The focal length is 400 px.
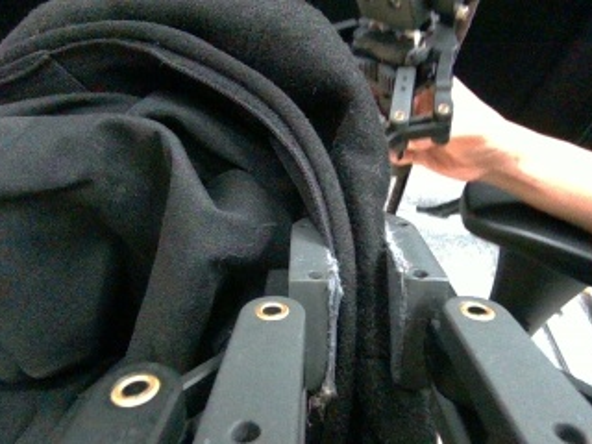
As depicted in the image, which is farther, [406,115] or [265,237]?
[406,115]

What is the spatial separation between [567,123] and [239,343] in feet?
4.207

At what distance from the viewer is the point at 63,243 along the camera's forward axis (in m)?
0.104

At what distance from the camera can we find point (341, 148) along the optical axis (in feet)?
0.311

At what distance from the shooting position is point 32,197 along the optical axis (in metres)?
0.096

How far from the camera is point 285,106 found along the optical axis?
9.1 centimetres

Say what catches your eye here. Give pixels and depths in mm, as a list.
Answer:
- hat (108, 185): 98 mm

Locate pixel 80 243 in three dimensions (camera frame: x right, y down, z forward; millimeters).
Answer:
(-56, 6, 106)

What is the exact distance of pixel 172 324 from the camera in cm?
9.4

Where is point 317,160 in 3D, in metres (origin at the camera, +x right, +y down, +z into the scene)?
(0.005, -0.014, 0.089)

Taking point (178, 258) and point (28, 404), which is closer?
point (178, 258)

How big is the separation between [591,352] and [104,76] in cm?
147.7

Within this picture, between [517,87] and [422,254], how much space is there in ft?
3.854

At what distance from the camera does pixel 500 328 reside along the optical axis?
67mm

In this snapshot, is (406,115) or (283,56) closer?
(283,56)

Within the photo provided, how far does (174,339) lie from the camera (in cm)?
9.4

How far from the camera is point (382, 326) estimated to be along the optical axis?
0.086 m

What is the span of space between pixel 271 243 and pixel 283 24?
5.2 cm
